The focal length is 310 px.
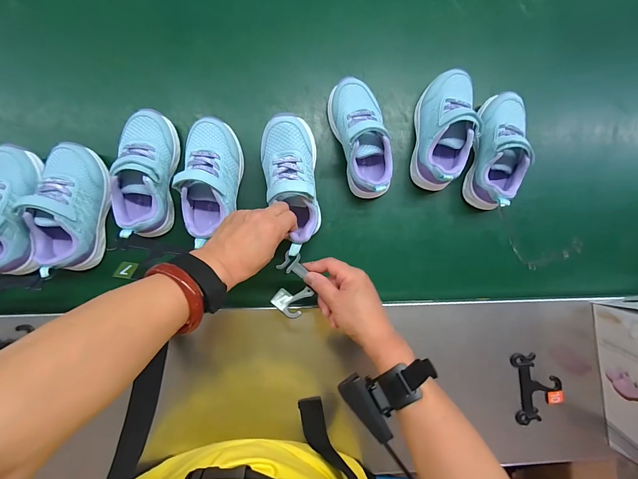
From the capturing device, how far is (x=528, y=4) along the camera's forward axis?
1.543ft

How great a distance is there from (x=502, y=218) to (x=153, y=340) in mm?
482

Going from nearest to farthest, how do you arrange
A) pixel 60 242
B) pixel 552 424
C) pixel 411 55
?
pixel 60 242 < pixel 411 55 < pixel 552 424

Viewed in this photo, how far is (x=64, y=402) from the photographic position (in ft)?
0.624

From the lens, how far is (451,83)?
1.396 feet

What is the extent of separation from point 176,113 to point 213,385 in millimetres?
416

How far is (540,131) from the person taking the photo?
0.479 meters

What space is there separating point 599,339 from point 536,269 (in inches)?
5.02

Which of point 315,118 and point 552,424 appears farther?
point 552,424

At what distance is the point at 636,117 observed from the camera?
493 millimetres

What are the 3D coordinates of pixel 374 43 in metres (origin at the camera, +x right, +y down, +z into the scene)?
(0.083, -0.292, 0.462)

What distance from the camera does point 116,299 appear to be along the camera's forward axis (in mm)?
245

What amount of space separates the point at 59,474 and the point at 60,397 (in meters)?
0.302

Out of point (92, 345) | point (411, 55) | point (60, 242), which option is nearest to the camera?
point (92, 345)

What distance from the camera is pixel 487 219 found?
47.3cm

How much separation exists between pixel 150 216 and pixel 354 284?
26.7 cm

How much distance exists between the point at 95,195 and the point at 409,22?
50.3 centimetres

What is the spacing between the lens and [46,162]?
398 millimetres

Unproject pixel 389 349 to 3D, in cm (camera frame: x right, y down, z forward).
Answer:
(7.3, 11.4, 32.1)

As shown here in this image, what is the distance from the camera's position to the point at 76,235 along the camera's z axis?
1.264 ft

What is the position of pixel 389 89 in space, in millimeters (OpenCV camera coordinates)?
(105, -223, 461)

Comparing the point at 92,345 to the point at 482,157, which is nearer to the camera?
the point at 92,345

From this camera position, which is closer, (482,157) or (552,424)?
(482,157)
